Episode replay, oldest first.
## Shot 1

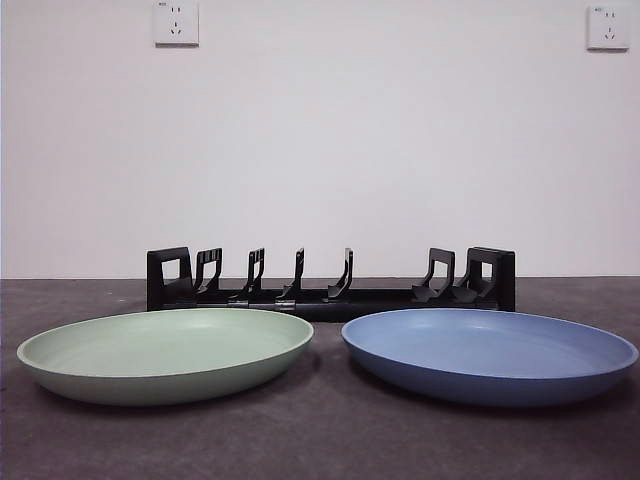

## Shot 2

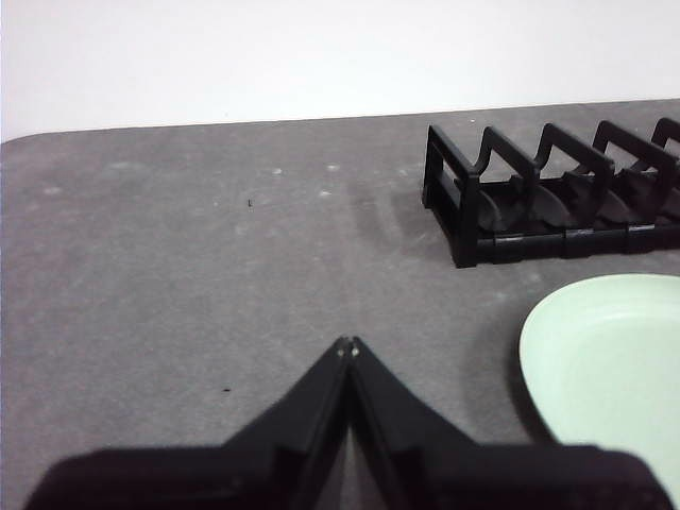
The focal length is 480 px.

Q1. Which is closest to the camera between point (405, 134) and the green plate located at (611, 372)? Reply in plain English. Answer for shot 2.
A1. Going with the green plate located at (611, 372).

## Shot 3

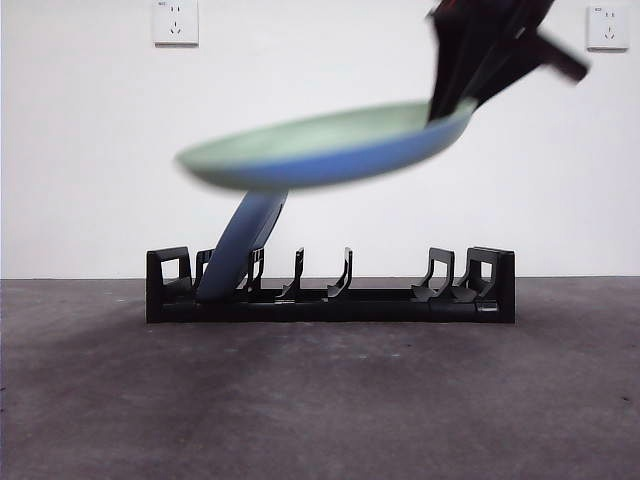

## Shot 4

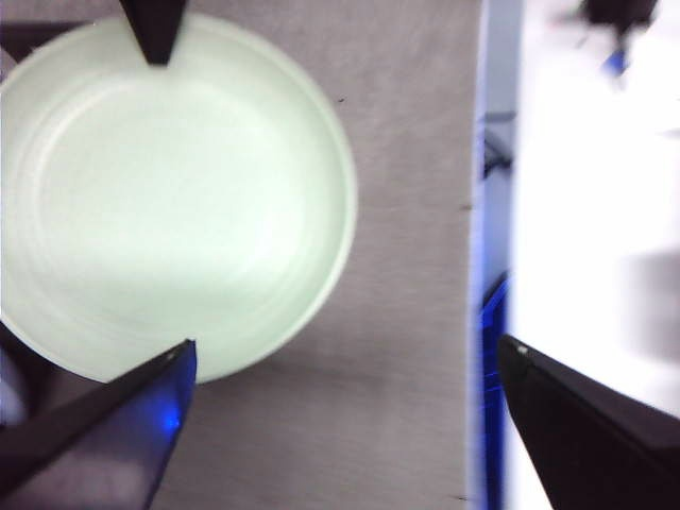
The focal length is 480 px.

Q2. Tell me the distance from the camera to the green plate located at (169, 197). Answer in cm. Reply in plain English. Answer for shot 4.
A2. The depth is 24.9 cm.

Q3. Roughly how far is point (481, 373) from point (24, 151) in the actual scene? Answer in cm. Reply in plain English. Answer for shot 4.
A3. roughly 32.4 cm

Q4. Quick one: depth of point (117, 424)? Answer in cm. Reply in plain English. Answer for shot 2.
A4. It's about 25.7 cm away.

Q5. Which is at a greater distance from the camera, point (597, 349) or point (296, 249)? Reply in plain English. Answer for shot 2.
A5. Looks like point (296, 249).

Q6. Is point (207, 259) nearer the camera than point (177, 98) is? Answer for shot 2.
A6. yes

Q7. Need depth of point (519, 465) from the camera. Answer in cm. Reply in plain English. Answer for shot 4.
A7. I'd say 34.7 cm.

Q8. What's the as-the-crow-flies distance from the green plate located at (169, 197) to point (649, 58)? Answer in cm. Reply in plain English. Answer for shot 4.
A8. I get 41.0 cm.

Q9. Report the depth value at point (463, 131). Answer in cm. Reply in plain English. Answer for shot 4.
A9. 42.6 cm.

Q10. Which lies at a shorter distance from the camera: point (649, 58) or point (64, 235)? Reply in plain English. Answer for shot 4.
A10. Point (64, 235), I think.

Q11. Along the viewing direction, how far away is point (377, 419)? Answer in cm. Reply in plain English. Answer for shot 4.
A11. Somewhere near 36.2 cm.

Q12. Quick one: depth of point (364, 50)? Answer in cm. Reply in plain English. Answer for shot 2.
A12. Around 68.2 cm.

